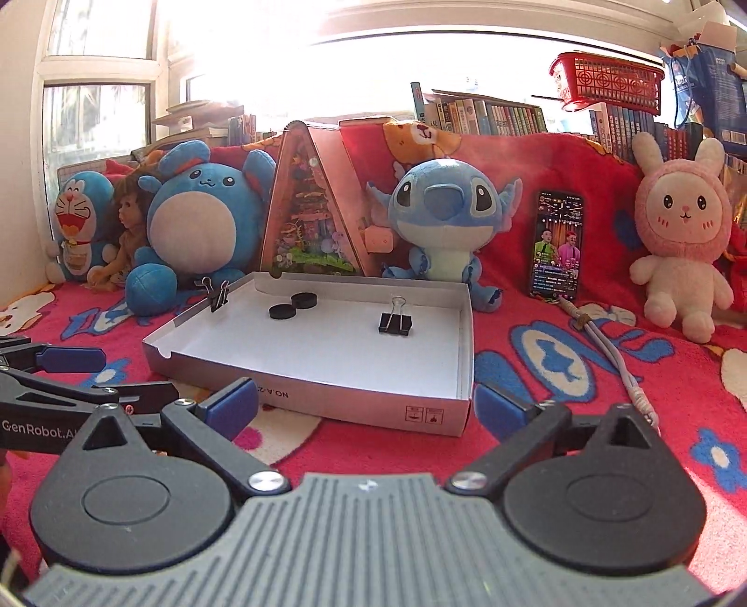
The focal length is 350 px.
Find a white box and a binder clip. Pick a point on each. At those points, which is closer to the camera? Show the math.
White box: at (325, 361), depth ~ 32.5 cm
Binder clip: at (392, 323), depth ~ 38.1 cm
Comparison: 32.5 < 38.1
Answer: white box
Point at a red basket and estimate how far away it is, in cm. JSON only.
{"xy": [587, 79], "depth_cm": 40.5}
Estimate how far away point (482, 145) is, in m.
0.484
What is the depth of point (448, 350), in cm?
34.0
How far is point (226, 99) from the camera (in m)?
0.572
